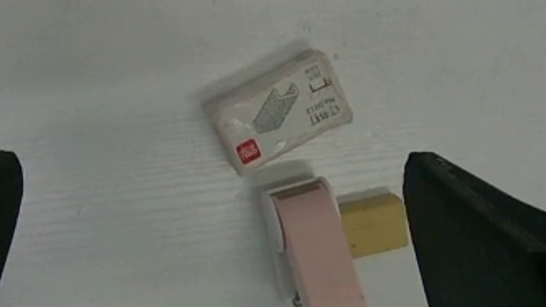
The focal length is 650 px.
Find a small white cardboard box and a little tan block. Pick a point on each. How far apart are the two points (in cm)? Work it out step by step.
Small white cardboard box: pixel (281, 111), depth ≈ 25.8 cm
Little tan block: pixel (376, 221), depth ≈ 27.8 cm
Offset in the image plane ≈ 6.4 cm
Depth offset = 27.8 − 25.8 = 2.0 cm
Total distance = √(offset in the image plane² + depth offset²) = √(6.4² + 2.0²) = 6.7 cm
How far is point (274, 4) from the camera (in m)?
0.27
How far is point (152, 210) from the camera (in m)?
0.27
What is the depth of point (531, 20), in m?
0.29
